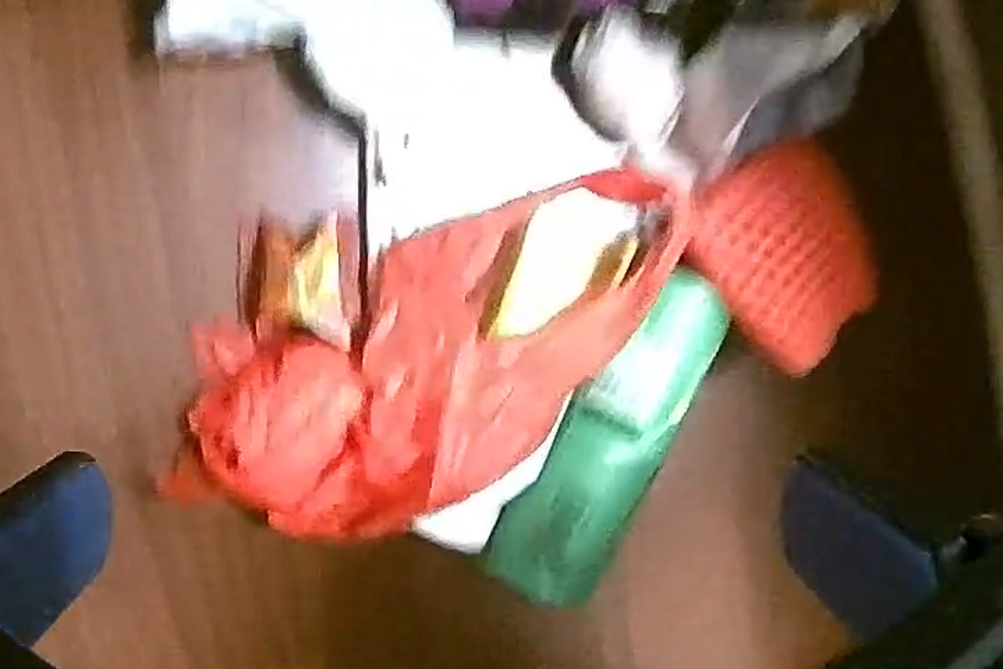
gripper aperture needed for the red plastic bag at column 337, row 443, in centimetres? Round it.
10 centimetres

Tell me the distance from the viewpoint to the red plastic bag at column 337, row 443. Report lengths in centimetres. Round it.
38 centimetres

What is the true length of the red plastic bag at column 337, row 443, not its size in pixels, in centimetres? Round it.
23 centimetres

